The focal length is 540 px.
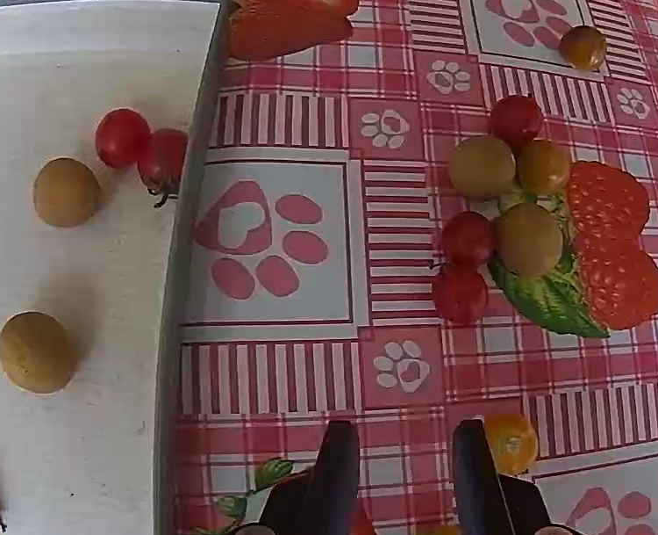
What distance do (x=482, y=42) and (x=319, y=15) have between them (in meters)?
0.074

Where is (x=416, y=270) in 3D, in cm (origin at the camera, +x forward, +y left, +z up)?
(19.3, -3.1, -0.1)

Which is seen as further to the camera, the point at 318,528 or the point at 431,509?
the point at 431,509

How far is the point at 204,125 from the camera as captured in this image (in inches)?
7.22

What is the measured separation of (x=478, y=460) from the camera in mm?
92

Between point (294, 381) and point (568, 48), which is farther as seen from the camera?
point (568, 48)

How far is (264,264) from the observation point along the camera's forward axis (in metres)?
0.189

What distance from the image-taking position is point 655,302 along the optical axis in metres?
0.198

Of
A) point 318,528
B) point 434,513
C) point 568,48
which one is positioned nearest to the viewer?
point 318,528

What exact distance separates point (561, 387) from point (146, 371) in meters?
0.148

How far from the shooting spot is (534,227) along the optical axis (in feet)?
0.586

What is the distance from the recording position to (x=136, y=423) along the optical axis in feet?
0.549

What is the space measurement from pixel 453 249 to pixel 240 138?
0.090 m

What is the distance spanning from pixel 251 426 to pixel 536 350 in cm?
10.6

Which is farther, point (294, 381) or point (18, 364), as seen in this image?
point (294, 381)

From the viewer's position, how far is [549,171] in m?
0.192

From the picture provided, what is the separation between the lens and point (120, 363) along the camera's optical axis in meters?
0.172

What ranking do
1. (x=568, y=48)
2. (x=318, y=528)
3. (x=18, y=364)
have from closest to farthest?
(x=318, y=528) < (x=18, y=364) < (x=568, y=48)

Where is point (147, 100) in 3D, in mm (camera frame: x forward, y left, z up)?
(201, 73, 66)

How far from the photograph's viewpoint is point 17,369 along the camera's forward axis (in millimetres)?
148

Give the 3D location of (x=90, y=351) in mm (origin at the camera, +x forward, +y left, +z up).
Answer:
(172, 83, -27)

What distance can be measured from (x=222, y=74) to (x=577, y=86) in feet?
0.525

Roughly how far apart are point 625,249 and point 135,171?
0.651ft
